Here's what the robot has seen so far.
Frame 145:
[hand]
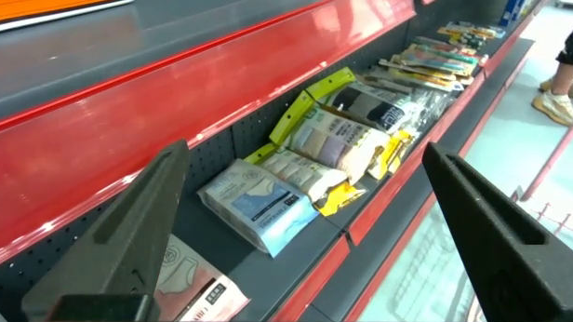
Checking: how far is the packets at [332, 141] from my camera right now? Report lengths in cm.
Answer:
66
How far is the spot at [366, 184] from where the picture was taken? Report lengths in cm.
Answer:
65
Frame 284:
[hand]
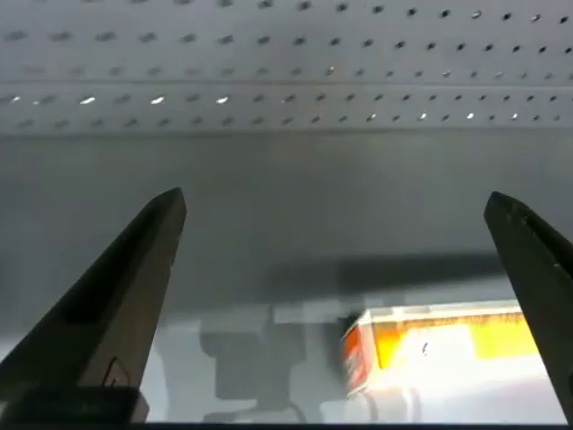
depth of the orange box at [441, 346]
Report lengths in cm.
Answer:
21
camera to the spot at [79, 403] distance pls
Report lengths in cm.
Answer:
6
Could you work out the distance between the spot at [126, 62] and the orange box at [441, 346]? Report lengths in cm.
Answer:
28
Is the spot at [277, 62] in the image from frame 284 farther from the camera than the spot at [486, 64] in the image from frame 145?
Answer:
No.
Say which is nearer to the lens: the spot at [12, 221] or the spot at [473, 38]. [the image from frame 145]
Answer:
spot at [12, 221]
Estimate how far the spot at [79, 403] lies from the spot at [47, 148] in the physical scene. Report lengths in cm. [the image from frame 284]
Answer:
32
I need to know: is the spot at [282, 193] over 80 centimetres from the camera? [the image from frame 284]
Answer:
No.
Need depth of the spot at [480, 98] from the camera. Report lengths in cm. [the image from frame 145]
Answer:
157
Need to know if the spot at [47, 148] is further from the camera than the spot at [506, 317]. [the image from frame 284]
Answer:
Yes.
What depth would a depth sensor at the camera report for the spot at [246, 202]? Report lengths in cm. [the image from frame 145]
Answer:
56
